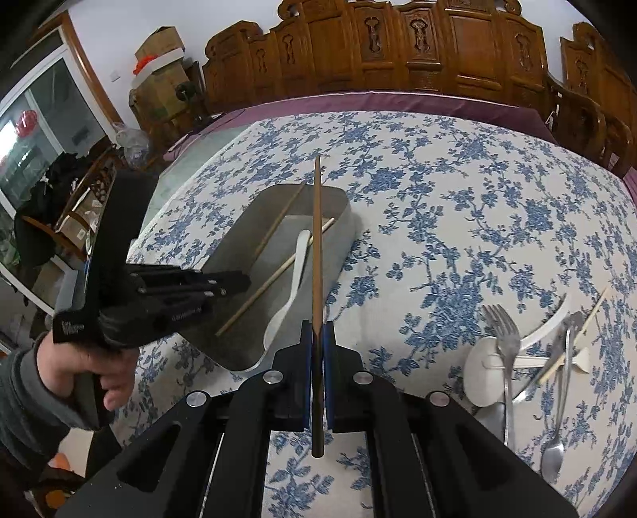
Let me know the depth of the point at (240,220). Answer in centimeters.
27.6
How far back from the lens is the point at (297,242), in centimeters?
27.7
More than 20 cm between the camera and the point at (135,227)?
no
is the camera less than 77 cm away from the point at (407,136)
yes
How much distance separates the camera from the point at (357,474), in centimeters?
14.2
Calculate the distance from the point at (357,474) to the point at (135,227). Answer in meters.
0.236
